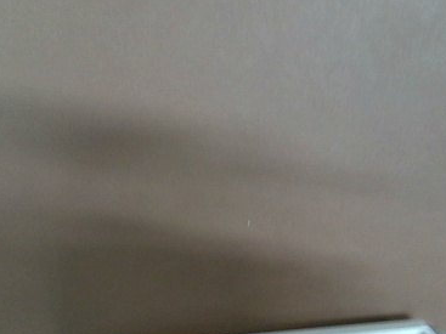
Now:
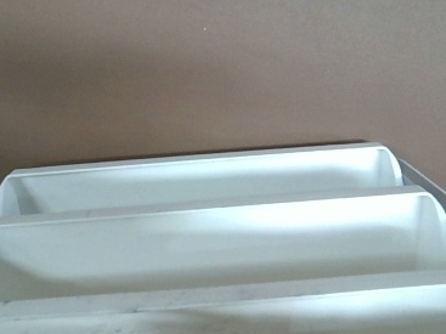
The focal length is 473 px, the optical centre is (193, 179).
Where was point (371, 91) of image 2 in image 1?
[410, 271]
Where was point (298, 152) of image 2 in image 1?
[343, 332]
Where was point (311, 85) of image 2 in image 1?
[351, 267]
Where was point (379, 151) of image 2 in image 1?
[424, 331]
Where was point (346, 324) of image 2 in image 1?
out of view
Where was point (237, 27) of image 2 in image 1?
[279, 220]
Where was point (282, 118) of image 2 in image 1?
[326, 297]
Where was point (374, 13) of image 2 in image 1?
[406, 203]
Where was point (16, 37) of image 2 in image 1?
[82, 235]
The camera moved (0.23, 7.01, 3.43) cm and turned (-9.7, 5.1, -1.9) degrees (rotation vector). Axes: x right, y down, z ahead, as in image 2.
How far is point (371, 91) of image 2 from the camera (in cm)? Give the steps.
Same point in image 1: (410, 271)
Lens distortion: small
With the camera's turn undone = (410, 271) rotated by (9.7, -5.1, 1.9) degrees = (356, 194)
Disparity in y = 194 − 91 = 103 px
Pixels from centre = 194 − 179 = 15 px
Depth = (focal length × move down − pixels from centre × move ahead) / disparity = (473 × 7.01 − 15 × 3.43) / 103 = (3315.73 − 51.45) / 103 = 3264.28 / 103 = 31.7 cm
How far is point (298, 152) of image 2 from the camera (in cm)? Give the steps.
Same point in image 1: (343, 332)
Lens distortion: small
With the camera's turn undone = (343, 332) rotated by (9.7, -5.1, 1.9) degrees = (289, 249)
Disparity in y = 249 − 152 = 97 px
Pixels from centre = 249 − 179 = 70 px
Depth = (focal length × move down − pixels from centre × move ahead) / disparity = (473 × 7.01 − 70 × 3.43) / 97 = (3315.73 − 240.1) / 97 = 3075.63 / 97 = 31.7 cm
